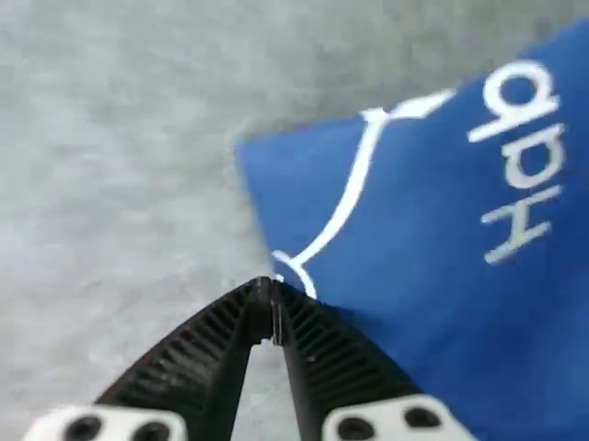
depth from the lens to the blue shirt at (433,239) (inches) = 4.6
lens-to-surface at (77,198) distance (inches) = 4.9
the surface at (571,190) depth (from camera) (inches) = 4.4
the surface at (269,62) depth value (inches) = 4.4
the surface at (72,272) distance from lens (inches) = 5.2
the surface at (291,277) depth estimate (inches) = 4.9
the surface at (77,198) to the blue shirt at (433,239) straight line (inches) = 4.1
